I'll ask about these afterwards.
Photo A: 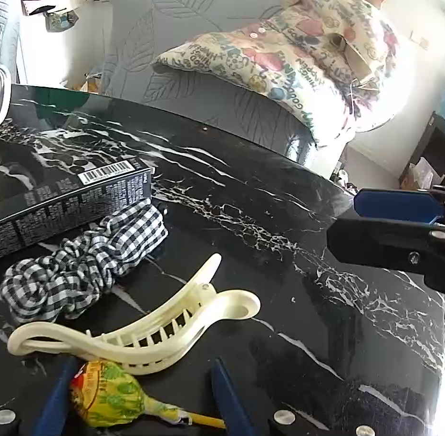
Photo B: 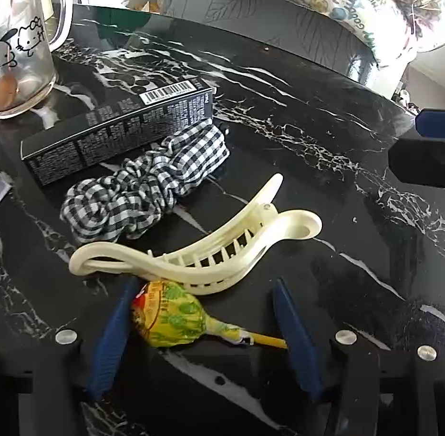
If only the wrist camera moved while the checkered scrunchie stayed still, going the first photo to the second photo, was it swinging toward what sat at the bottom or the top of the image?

the bottom

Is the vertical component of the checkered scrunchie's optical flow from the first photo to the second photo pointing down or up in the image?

up

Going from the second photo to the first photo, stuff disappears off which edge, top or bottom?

bottom

